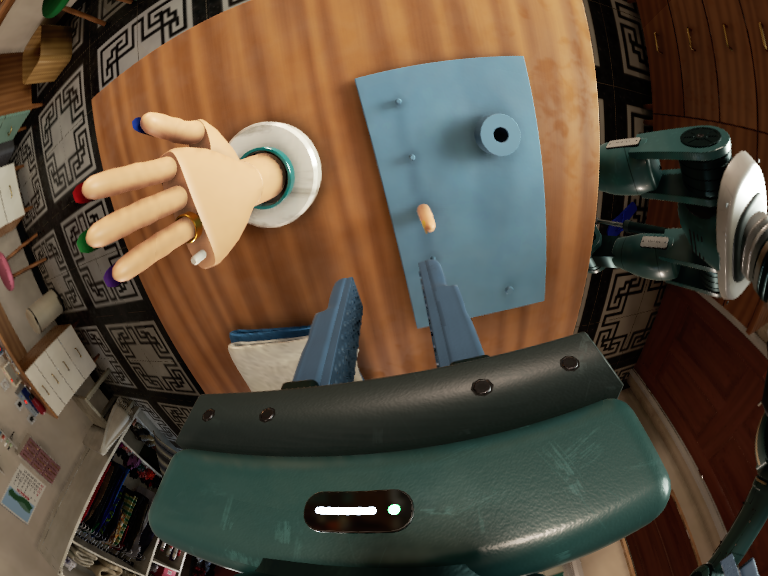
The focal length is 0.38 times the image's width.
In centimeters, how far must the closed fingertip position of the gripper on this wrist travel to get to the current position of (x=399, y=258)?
22.9

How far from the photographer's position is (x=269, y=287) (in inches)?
15.87

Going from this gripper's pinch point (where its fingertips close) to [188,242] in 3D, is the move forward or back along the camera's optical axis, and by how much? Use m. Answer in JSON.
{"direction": "forward", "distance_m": 0.020}

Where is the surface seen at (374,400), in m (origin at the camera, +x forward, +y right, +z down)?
(0.061, -0.002, 0.025)

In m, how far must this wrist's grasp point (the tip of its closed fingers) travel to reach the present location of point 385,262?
0.231

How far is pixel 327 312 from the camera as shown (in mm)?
123

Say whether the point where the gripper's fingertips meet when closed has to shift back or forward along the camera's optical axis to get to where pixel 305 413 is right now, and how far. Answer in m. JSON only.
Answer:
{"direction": "back", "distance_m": 0.091}

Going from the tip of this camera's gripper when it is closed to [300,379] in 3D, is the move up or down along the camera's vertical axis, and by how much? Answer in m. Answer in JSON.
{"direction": "down", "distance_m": 0.031}

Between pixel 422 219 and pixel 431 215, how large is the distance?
0.012 m

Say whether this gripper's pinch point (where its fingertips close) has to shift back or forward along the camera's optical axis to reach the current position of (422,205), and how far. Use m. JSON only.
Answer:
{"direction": "forward", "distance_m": 0.173}

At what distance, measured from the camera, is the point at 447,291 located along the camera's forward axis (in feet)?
0.374

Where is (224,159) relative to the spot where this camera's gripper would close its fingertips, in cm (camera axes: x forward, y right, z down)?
(4.9, -13.6, -10.6)

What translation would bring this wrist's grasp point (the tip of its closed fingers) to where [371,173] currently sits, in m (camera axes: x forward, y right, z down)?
(0.172, -0.018, -0.133)

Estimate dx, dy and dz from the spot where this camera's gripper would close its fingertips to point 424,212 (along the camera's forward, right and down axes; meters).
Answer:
(0.154, 0.041, -0.080)

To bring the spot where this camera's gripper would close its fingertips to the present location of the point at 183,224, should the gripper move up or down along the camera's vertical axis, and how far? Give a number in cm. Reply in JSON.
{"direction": "up", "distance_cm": 4.1}

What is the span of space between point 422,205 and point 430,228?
0.180 feet

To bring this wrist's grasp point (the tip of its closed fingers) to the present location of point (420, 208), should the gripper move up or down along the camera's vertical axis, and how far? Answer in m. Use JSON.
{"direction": "up", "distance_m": 0.089}

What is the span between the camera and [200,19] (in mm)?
686

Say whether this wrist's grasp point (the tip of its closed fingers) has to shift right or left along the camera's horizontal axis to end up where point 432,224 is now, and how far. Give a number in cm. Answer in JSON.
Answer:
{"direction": "right", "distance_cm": 4.6}
